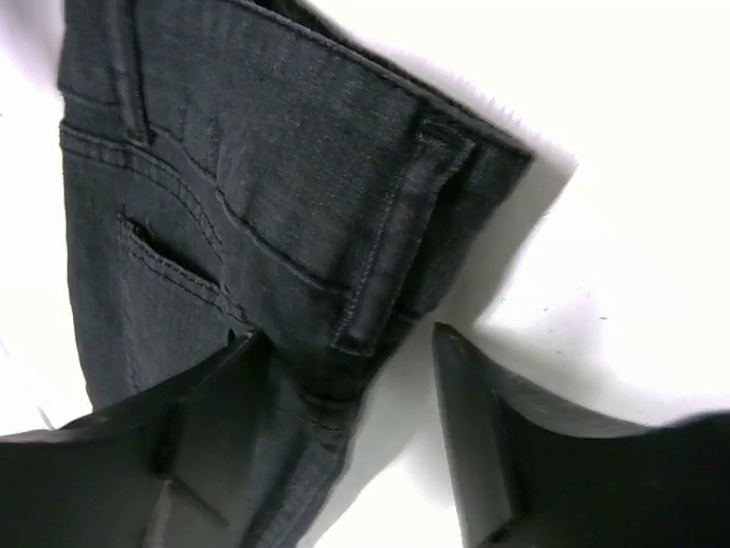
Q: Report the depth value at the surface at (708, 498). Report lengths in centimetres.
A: 3.4 cm.
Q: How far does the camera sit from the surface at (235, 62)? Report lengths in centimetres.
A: 15.3 cm.
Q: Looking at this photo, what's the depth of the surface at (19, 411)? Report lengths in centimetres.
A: 52.0 cm.
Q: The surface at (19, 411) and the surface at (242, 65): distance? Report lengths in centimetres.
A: 56.6 cm.
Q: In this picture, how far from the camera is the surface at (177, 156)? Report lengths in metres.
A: 0.179 m.
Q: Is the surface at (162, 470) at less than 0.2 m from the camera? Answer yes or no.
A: Yes.
